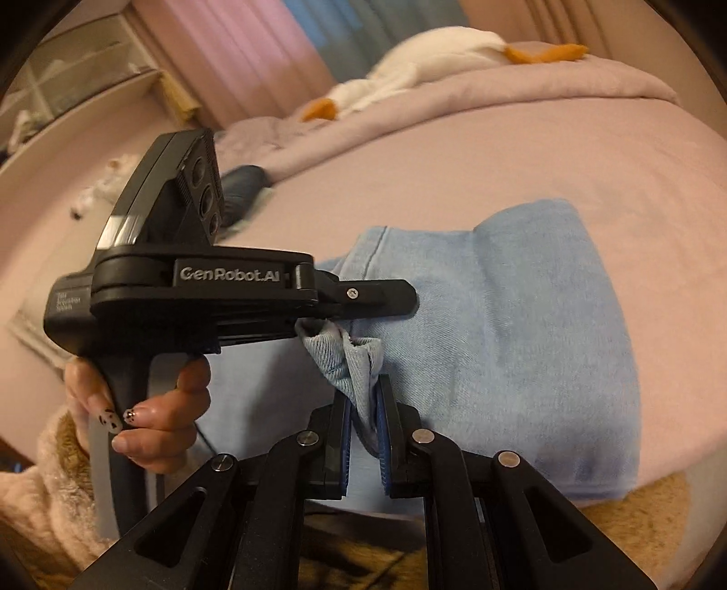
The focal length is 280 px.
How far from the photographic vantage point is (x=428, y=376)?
136 millimetres

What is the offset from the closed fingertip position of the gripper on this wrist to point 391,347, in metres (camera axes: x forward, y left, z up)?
(0.024, -0.015, 0.017)

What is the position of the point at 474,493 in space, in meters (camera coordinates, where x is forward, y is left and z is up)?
(0.063, -0.032, -0.051)

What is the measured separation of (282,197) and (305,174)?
0.096m

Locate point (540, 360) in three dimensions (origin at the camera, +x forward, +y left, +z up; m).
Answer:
(0.113, -0.084, -0.023)

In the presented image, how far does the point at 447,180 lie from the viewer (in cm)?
32.3

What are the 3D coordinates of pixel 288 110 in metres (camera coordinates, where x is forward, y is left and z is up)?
(1.214, 0.409, 1.108)

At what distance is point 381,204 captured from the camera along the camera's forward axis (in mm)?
355

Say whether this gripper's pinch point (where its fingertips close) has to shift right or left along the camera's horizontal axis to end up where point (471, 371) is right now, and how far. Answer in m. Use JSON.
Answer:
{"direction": "right", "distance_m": 0.052}

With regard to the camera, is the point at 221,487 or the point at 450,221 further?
the point at 450,221

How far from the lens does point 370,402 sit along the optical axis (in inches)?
4.30

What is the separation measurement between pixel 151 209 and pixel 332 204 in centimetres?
37.4

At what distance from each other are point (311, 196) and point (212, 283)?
491 mm

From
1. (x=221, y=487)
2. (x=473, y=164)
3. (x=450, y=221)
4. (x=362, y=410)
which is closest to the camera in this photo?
(x=221, y=487)

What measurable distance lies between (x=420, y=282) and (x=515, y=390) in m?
0.086

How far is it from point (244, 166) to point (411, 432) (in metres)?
0.798

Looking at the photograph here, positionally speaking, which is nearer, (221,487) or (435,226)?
(221,487)

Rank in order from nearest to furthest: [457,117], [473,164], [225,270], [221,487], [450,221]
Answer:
[221,487] → [225,270] → [450,221] → [473,164] → [457,117]

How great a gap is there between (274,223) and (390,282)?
43.6 cm

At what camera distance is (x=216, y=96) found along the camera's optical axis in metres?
1.106

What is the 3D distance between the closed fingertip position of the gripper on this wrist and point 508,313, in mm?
84

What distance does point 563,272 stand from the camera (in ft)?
0.414

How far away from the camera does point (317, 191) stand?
51.5cm

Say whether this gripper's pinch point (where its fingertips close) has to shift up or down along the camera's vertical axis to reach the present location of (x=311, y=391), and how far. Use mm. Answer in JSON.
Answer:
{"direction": "down", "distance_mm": 24}

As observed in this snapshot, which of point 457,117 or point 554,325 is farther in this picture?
point 457,117

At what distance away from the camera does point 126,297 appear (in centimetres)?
6.4

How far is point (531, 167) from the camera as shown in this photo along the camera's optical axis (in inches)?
10.36
